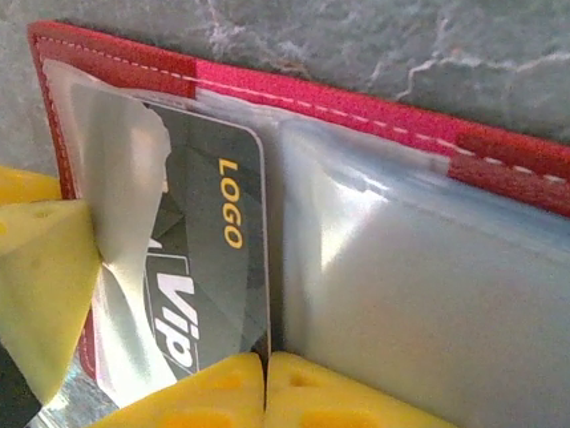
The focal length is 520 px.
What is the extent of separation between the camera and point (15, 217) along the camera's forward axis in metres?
0.103

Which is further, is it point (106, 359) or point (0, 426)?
point (106, 359)

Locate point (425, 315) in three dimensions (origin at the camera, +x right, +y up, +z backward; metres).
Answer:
(0.018, -0.013, -0.068)

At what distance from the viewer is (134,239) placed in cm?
10.5

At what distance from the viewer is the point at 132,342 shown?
0.407ft

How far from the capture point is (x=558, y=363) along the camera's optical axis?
0.059 metres

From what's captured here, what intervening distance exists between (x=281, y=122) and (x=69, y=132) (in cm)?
6.2

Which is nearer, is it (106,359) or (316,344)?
(316,344)

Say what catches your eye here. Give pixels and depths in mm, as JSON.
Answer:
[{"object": "dark credit card", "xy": [209, 255], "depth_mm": 91}, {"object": "red card holder", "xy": [368, 114], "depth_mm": 65}]

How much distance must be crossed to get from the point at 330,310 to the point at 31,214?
0.067 metres

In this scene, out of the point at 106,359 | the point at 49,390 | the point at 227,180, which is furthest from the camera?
the point at 106,359

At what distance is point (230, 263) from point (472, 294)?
4.0cm

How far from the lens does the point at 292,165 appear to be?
0.073m

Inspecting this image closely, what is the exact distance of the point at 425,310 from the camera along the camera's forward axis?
0.068 m

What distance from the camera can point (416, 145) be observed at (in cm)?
6.2

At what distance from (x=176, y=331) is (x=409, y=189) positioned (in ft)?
0.209

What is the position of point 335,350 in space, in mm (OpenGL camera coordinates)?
(8, -21, -81)

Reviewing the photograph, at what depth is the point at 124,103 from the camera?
0.305 ft
